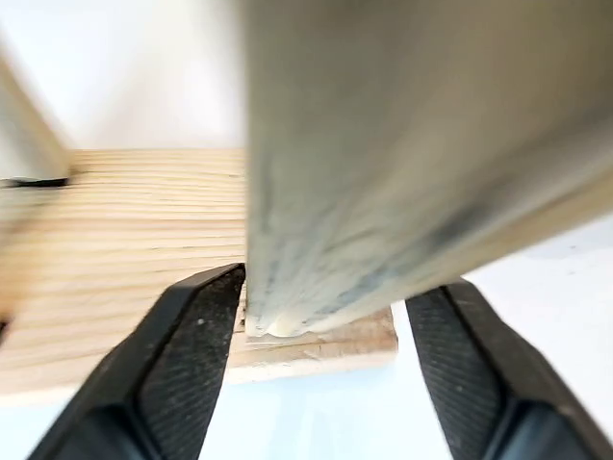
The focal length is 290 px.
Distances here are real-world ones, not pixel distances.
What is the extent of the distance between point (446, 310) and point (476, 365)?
0.013 meters

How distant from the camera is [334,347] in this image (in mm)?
130

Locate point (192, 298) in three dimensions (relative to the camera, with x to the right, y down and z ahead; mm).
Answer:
(-27, 16, 68)

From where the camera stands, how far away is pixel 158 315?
0.209 feet

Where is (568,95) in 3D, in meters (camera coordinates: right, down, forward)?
(0.057, -0.029, 0.064)

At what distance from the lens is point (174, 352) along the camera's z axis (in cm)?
6.0

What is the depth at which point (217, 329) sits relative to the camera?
0.080 metres

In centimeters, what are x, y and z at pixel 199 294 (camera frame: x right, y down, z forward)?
(-2.6, 1.6, 7.0)

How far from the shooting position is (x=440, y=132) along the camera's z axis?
0.066 metres

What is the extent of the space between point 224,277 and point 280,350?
61 millimetres

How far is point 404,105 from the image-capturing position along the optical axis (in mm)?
64

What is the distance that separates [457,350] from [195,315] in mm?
60

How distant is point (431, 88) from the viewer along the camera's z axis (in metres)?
0.063

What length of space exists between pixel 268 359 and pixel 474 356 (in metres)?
0.091

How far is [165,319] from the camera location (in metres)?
0.062

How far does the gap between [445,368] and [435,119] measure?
0.057 m

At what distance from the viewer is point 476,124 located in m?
0.065

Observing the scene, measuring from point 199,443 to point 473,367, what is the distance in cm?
6.5
